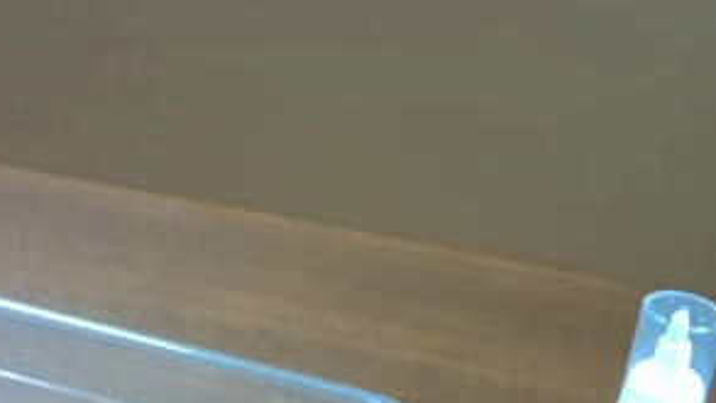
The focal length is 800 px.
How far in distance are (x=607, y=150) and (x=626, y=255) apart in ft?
0.28

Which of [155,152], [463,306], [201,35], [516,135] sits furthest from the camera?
[155,152]

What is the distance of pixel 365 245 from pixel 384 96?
11.6cm

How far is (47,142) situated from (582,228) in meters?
0.47

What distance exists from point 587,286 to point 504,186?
0.10 meters

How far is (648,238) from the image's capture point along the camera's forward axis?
57.1cm

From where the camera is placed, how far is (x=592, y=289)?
0.58 meters

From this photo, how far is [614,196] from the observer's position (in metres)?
0.57

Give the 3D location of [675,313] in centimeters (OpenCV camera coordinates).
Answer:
(10.9, 3.8, 25.9)

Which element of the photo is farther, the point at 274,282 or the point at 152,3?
the point at 152,3

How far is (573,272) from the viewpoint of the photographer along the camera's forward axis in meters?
0.60

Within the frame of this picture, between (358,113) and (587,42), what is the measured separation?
18.2 cm

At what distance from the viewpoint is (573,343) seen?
0.50 metres

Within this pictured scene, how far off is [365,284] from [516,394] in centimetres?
15.8

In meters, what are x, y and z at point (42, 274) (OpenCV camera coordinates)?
(-0.208, 0.051, 0.562)

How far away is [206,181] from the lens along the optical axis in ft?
2.29

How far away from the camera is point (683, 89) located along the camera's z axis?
52.7 cm

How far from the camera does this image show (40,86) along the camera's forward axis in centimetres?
72.3

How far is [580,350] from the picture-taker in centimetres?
49.2

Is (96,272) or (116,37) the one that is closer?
(96,272)

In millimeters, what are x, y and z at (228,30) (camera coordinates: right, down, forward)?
(-95, -129, 639)

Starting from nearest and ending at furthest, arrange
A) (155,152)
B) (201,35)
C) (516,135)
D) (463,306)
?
1. (463,306)
2. (516,135)
3. (201,35)
4. (155,152)

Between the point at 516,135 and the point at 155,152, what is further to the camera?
the point at 155,152
